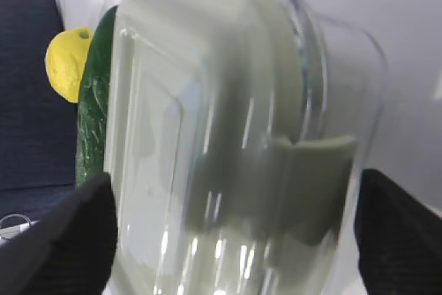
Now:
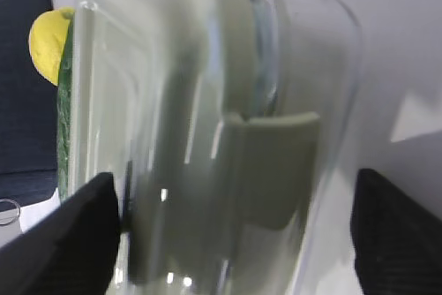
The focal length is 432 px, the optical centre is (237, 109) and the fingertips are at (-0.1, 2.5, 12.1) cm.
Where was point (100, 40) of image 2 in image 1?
[139, 65]
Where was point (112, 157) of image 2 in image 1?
[152, 174]
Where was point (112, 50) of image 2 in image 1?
[153, 75]
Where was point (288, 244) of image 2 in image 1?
[323, 255]
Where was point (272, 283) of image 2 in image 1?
[308, 293]
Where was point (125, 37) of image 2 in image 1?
[168, 64]
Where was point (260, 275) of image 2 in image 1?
[299, 284]
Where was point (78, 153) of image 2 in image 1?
[113, 171]
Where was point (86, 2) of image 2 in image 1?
[126, 30]
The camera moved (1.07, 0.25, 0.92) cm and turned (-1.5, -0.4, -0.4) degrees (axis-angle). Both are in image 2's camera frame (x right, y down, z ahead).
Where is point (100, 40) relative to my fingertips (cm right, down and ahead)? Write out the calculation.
Same point in image 1: (139, 65)
Lens distortion: small
Without the rotation = (139, 65) rotated by (1.5, 0.4, 0.4) degrees = (142, 53)
Shift in x = 142 − 100 = 42 px
Pixels from centre = 142 − 237 = -95 px
Depth = (focal length × move right − pixels from centre × move ahead) / shift = (432 × 1.07 − (-95) × 0.92) / 42 = (462.24 − (-87.4)) / 42 = 549.64 / 42 = 13.1 cm
Right of the camera = (x − centre x) × depth / focal length = (100 − 237) × 13.1 / 432 = -4.2 cm
Down from the camera = (y − centre y) × depth / focal length = (40 − 109) × 13.1 / 432 = -2.1 cm
Offset = (right, down, depth) − fingertips = (-4.2, -2.1, 13.1) − (-0.1, 2.5, 12.1) = (-4.1, -4.6, 1.0) cm
Between the fingers? no
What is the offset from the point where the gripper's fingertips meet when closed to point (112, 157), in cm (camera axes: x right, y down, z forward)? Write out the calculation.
Same point in image 1: (152, 174)
Lens distortion: small
Without the rotation = (152, 174) rotated by (1.5, 0.4, 0.4) degrees = (155, 162)
Shift in x = 155 − 112 = 43 px
Pixels from centre = 155 − 237 = -82 px
Depth = (focal length × move right − pixels from centre × move ahead) / shift = (432 × 1.07 − (-82) × 0.92) / 43 = (462.24 − (-75.44)) / 43 = 537.68 / 43 = 12.5 cm
Right of the camera = (x − centre x) × depth / focal length = (112 − 237) × 12.5 / 432 = -3.6 cm
Down from the camera = (y − centre y) × depth / focal length = (157 − 109) × 12.5 / 432 = 1.4 cm
Offset = (right, down, depth) − fingertips = (-3.6, 1.4, 12.5) − (-0.1, 2.5, 12.1) = (-3.5, -1.1, 0.4) cm
Between the fingers? maybe
